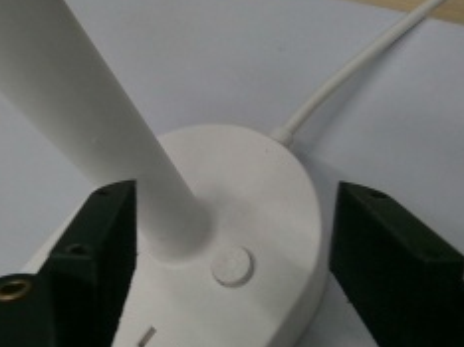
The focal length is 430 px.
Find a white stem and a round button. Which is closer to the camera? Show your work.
White stem: at (100, 100), depth: about 9.7 cm
Round button: at (232, 266), depth: about 14.5 cm
Compare the depths: 9.7 < 14.5
Closer: white stem
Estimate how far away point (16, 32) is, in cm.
7.8
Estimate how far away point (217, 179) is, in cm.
16.8
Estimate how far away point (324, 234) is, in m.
0.145
